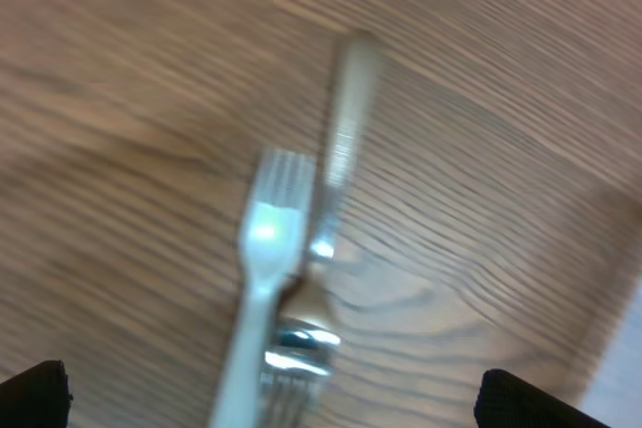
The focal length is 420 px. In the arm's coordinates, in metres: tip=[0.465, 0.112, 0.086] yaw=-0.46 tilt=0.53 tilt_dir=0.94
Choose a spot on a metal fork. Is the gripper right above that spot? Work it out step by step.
Metal fork: pixel (297, 370)
Where the gripper would land: (252, 324)
Gap right in the picture: about 0.020 m
Gap up in the picture: about -0.020 m
Picture right, in the arm's axes = (cos(yaw), sin(yaw)) = (cos(-0.46), sin(-0.46)) = (0.896, -0.444)
Picture up, in the arm's axes = (-sin(yaw), cos(yaw)) = (0.444, 0.896)
Move = gap right * picture right + gap up * picture up = 0.020 * (0.896, -0.444) + (-0.020) * (0.444, 0.896) = (0.009, -0.027) m
Goal = tip + move = (0.465, 0.112) + (0.009, -0.027) = (0.474, 0.085) m
Distance to move = sqrt(0.009^2 + (-0.027)^2) = 0.028 m
Lined up (within 0.02 m)? 0.028 >= 0.02, so no
